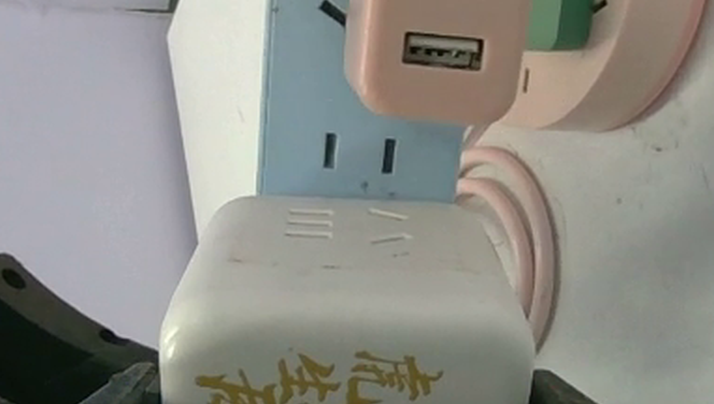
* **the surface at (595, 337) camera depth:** 28.8 cm
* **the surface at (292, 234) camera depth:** 14.4 cm
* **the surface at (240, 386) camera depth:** 11.8 cm
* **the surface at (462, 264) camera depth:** 13.4 cm
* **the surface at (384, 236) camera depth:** 14.5 cm
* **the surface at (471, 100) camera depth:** 14.1 cm
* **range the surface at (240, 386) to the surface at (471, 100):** 6.2 cm
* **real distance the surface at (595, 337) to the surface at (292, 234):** 17.9 cm
